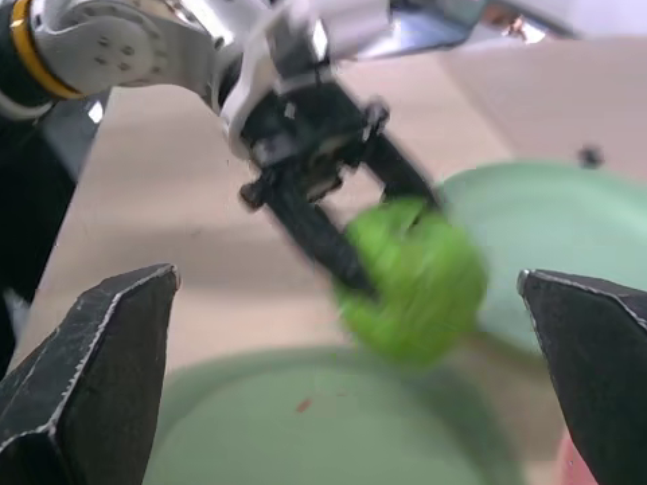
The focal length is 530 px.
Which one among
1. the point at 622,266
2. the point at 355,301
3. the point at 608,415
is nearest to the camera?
the point at 608,415

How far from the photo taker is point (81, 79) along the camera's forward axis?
0.967ft

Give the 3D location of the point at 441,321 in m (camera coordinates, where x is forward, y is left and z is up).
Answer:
(0.233, -0.051, -0.034)

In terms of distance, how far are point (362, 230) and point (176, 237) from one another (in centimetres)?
20.3

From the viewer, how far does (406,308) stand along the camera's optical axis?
0.743ft

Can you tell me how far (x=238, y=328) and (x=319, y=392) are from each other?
2.67 inches

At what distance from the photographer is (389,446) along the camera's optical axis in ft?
0.886

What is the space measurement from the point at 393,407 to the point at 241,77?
186mm

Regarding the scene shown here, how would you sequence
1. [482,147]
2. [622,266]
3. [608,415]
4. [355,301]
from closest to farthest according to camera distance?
[608,415] → [355,301] → [622,266] → [482,147]

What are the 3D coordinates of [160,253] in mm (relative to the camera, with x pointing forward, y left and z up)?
(385, 119, -8)

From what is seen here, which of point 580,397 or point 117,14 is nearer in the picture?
point 580,397

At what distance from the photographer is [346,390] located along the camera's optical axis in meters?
0.292

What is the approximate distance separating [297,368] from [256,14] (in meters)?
0.196

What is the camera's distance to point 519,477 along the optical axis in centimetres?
25.8

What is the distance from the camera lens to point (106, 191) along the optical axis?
45.2 centimetres

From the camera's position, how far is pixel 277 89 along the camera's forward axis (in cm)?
24.9

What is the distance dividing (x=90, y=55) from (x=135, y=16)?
0.036 m

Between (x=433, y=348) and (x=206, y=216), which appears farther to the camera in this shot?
(x=206, y=216)

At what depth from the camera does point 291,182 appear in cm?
24.7

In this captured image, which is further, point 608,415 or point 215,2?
point 215,2

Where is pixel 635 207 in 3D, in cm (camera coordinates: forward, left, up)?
(39.5, -23.0, 2.6)

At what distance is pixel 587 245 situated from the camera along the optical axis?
386 millimetres
